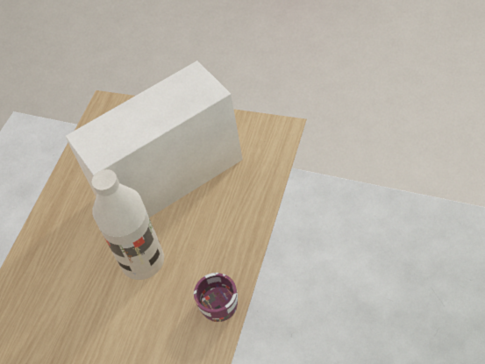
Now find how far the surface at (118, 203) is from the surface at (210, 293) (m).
0.185
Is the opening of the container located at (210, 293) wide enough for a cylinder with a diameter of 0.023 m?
yes
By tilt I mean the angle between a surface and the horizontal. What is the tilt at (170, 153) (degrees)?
90
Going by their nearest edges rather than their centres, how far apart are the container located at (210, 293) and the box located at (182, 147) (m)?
0.155
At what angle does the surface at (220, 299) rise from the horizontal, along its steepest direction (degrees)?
0
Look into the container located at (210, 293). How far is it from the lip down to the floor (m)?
0.030
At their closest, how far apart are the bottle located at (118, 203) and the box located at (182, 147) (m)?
0.024
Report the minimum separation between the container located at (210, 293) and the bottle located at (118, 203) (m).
0.076
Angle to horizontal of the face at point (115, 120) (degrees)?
0
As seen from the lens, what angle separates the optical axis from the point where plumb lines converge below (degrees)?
37
